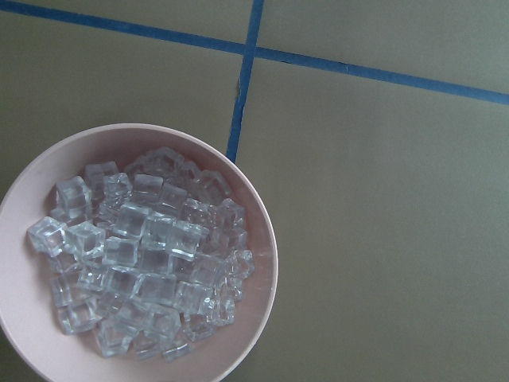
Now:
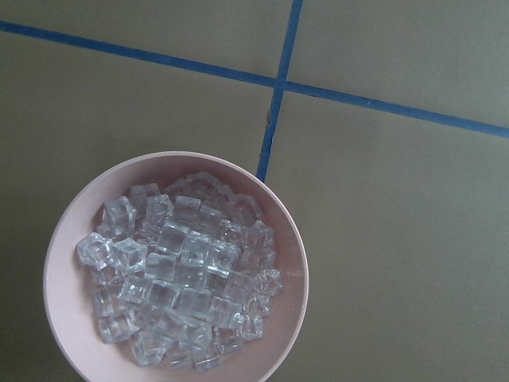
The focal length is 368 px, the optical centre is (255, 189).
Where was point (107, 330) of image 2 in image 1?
[67, 321]
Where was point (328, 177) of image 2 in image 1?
[305, 151]
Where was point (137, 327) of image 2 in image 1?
[100, 316]
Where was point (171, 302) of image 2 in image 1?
[133, 289]
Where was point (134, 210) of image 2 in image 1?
[90, 191]
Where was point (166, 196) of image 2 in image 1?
[124, 174]
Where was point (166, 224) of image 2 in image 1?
[124, 205]
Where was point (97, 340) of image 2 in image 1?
[56, 331]
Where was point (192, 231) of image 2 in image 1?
[155, 213]
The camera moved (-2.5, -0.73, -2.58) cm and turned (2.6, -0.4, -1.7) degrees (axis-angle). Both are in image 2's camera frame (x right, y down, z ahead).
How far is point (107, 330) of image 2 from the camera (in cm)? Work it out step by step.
Match in image 1: (67, 321)
Lens distortion: small
Corrected for the turn = (67, 321) rotated by (-2.6, 0.4, 1.7) degrees = (63, 334)
Disparity in x = 63 - 107 = -44 px
Pixels from centre = 63 - 255 = -192 px
Depth = (focal length * move right - pixels from centre * move ahead) / disparity = (368 * (-2.5) - (-192) * (-2.58)) / (-44) = (-920 - 495.36) / (-44) = -1415.36 / (-44) = 32.2 cm
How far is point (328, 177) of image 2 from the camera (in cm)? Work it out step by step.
Match in image 1: (305, 151)
Lens distortion: small
Corrected for the turn = (305, 151) rotated by (-2.6, 0.4, 1.7) degrees = (308, 169)
Disparity in x = 308 - 328 = -20 px
Pixels from centre = 308 - 255 = 53 px
Depth = (focal length * move right - pixels from centre * move ahead) / disparity = (368 * (-2.5) - 53 * (-2.58)) / (-20) = (-920 - (-136.74)) / (-20) = -783.26 / (-20) = 39.2 cm
